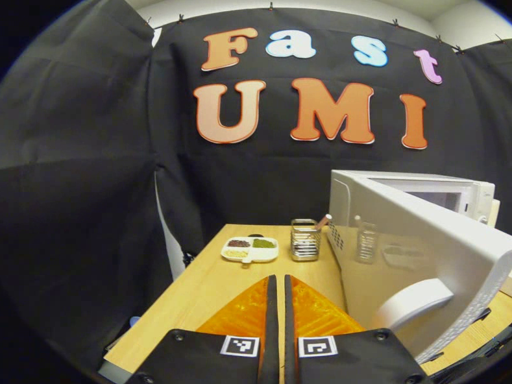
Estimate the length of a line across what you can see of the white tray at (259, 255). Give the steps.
Real span ≈ 15.8 cm
Edge pixels: (221, 250), (278, 250)
Apparent span = 278 - 221 = 57 px
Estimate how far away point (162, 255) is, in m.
0.830
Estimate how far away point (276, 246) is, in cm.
59.3
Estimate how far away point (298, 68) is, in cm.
76.6
